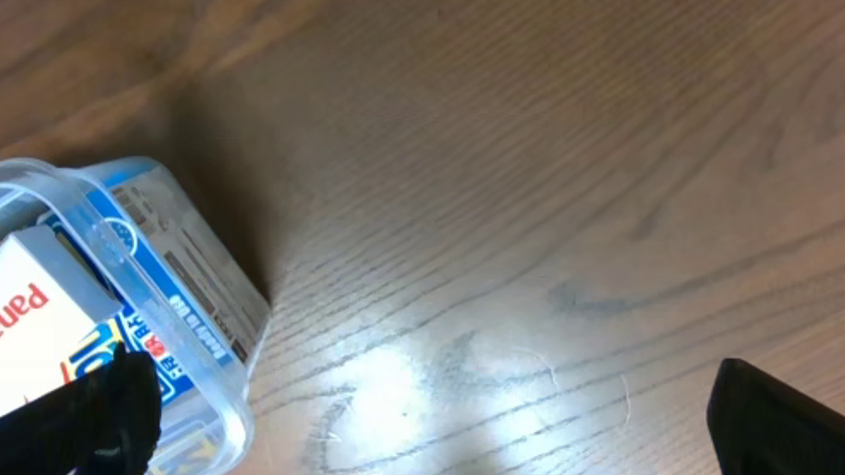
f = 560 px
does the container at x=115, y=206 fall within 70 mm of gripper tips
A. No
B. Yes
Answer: A
